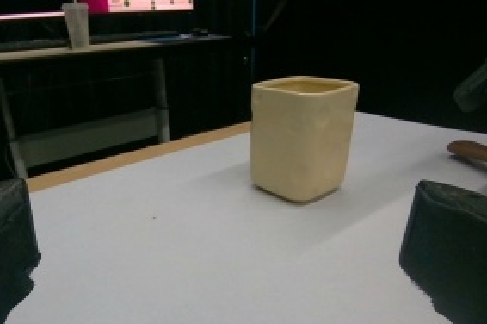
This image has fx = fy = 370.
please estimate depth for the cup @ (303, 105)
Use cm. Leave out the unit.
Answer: 33.0
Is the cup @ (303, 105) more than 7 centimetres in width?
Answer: yep
